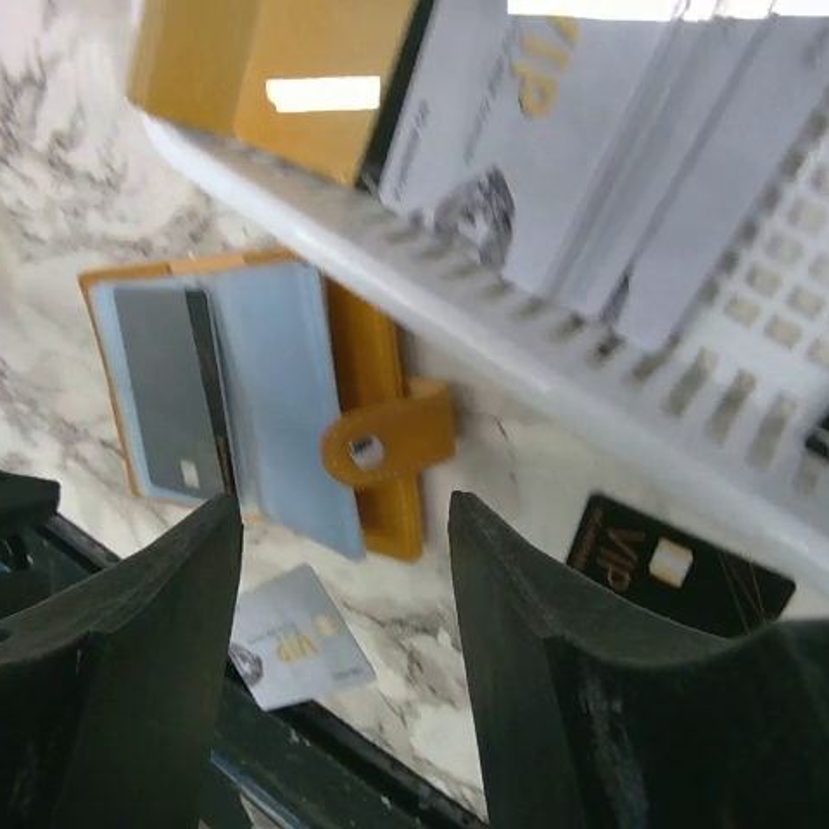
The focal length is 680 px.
Pushing the grey card at (294, 651) in a straight line until it touches the black card at (686, 579): which way does the grey card at (294, 651) travel in the camera's view, left or right?
right
One person says the black card at (686, 579) is left of the grey card at (294, 651) in the camera view; another says right. Which word did the correct person use: left or right?
right
If a lamp at the camera lit two equally pale objects, which would get more light, the black card at (686, 579) or the grey card at (294, 651)?
the black card
Consider two claims. First: the grey card at (294, 651) is farther from the lens than the black card at (686, 579). Second: the black card at (686, 579) is farther from the lens than the grey card at (294, 651). Which one is wrong, the first claim or the second claim?
the second claim
Which side edge of the image, left or right, would the white basket at (714, 415) reach if pushed sideways along the longest route out?
left
In an upside-down mirrored copy of this picture, flipped only top to bottom, which half holds the part of the white basket at (714, 415): right or left?
right
